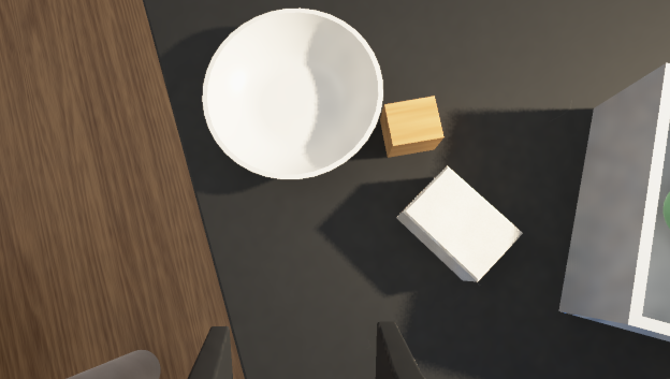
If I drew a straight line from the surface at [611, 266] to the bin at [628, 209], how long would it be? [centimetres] 3.0
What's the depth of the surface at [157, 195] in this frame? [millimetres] 1015
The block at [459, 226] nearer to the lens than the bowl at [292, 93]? yes
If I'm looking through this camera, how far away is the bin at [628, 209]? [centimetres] 23.5
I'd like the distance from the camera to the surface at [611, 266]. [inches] 9.3
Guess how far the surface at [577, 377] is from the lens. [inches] 10.7
